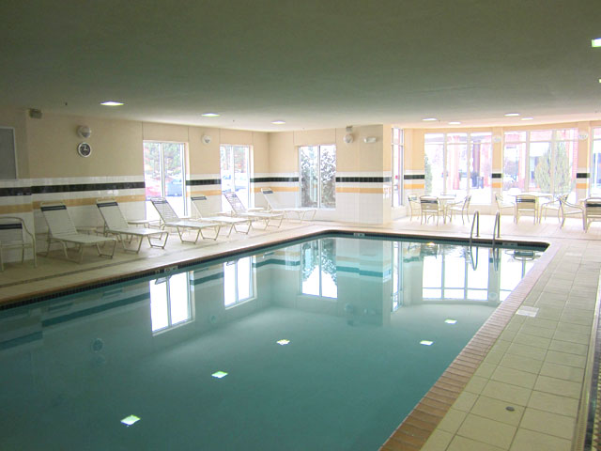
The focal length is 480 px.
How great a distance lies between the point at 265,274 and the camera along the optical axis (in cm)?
731

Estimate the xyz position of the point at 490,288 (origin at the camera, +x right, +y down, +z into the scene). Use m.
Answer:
(2.50, 0.83, 6.25)

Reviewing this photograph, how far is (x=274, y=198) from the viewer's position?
13.0 m

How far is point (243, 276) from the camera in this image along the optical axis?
7.17 metres

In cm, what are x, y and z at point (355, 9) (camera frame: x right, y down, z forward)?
(34, -132, 291)

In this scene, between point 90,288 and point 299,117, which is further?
point 299,117

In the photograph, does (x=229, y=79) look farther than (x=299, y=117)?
No

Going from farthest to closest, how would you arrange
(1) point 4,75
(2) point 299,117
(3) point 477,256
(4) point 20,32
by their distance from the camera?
1. (2) point 299,117
2. (3) point 477,256
3. (1) point 4,75
4. (4) point 20,32

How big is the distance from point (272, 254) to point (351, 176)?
421cm

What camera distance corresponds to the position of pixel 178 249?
334 inches

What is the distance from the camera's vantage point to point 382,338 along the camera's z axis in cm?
466

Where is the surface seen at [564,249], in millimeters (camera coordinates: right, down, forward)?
(4431, 401, 7973)

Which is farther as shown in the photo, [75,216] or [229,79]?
[75,216]

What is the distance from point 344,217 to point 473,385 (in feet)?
31.0

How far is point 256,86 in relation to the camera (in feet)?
18.9

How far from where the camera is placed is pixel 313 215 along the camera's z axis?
12.8 meters

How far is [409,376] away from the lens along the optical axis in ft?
12.4

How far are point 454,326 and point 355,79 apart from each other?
290 centimetres

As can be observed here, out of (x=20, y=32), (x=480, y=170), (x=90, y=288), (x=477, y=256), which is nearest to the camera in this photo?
(x=20, y=32)

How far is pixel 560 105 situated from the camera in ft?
27.3

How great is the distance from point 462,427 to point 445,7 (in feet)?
8.12

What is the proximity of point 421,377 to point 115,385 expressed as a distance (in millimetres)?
2409

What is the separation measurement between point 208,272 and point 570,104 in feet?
22.2
